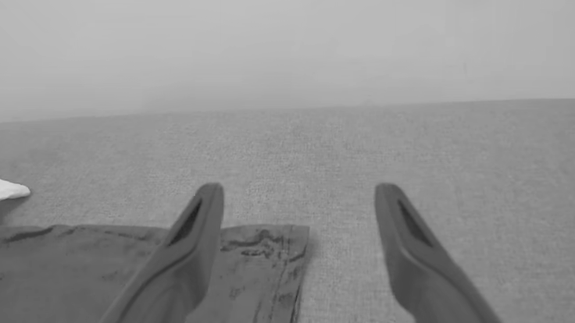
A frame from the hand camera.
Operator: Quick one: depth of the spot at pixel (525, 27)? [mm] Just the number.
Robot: 531
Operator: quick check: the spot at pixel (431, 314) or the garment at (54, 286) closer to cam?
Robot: spot at pixel (431, 314)
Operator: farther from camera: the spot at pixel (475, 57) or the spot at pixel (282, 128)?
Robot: spot at pixel (475, 57)
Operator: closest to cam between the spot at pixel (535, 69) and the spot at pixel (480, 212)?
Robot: spot at pixel (480, 212)
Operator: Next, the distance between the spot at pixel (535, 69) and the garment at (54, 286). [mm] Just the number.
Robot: 654
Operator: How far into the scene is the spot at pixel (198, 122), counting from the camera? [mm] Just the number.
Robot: 474
